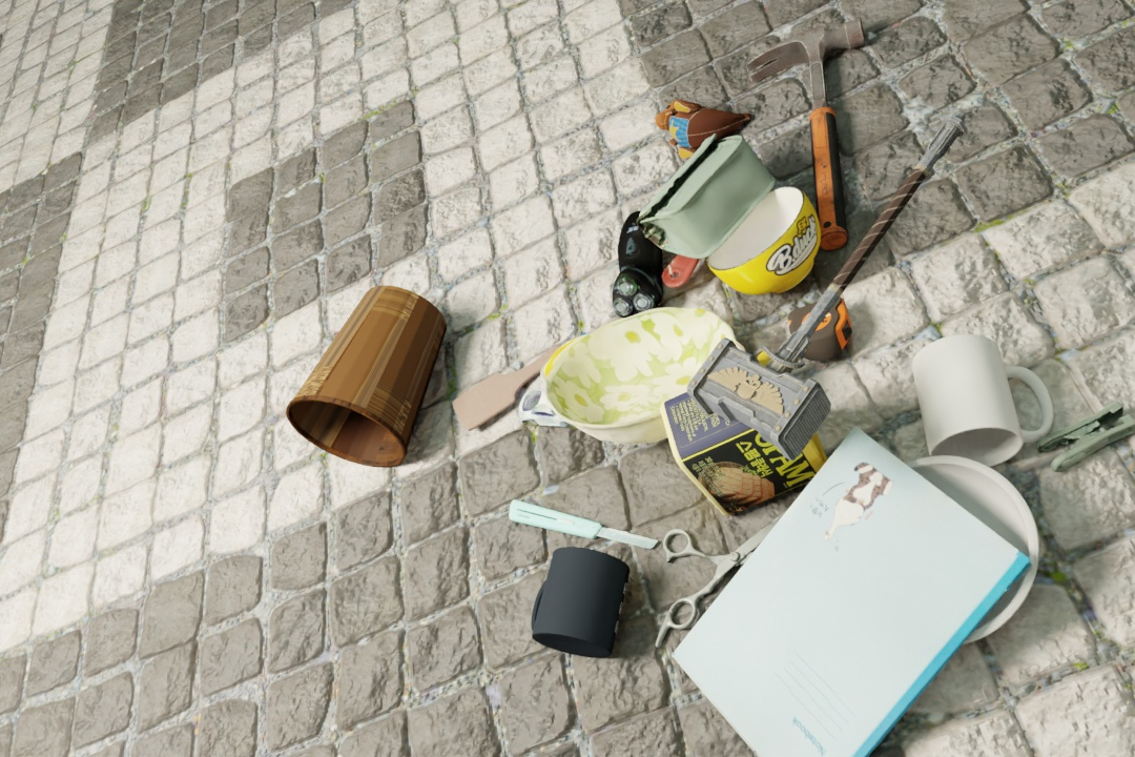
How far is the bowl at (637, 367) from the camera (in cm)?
93.2
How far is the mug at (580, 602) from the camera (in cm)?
86.2
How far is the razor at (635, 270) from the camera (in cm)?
104.4
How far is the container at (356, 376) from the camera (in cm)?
106.9
